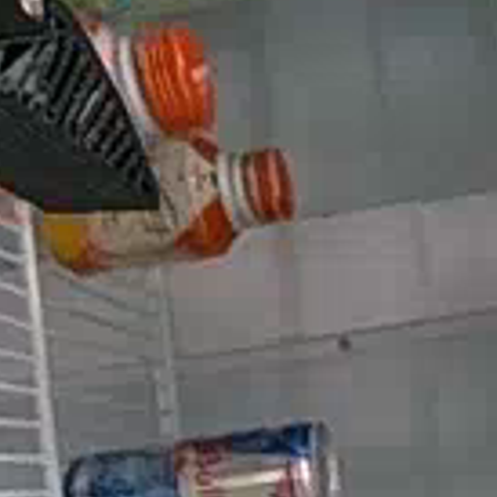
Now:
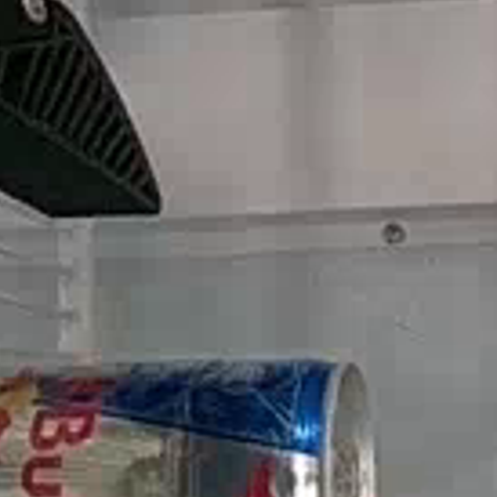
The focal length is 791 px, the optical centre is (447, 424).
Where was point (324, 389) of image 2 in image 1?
[308, 434]
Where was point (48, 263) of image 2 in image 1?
[152, 384]
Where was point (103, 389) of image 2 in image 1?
[221, 443]
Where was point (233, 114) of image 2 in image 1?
[247, 289]
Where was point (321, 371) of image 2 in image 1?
[305, 426]
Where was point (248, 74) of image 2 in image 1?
[253, 266]
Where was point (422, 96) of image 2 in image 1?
[351, 268]
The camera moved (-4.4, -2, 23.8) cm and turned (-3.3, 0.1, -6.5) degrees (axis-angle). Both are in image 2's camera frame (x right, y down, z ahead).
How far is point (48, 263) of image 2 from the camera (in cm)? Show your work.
Match in image 1: (152, 384)
Lens distortion: small
With the camera's turn undone = (152, 384) rotated by (3.3, -0.1, 6.5) degrees = (158, 305)
Disparity in x = 158 - 48 = 110 px
Pixels from centre = 158 - 447 = -289 px
Depth = (focal length * move right - pixels from centre * move ahead) / disparity = (791 * (-4.4) - (-289) * 23.8) / 110 = (-3480.4 - (-6878.2)) / 110 = 3397.8 / 110 = 30.9 cm
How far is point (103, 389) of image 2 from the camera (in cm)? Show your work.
Match in image 1: (221, 443)
Lens distortion: small
With the camera's turn undone = (221, 443) rotated by (3.3, -0.1, 6.5) degrees = (221, 372)
Disparity in x = 221 - 103 = 118 px
Pixels from centre = 221 - 447 = -226 px
Depth = (focal length * move right - pixels from centre * move ahead) / disparity = (791 * (-4.4) - (-226) * 23.8) / 118 = (-3480.4 - (-5378.8)) / 118 = 1898.4 / 118 = 16.1 cm
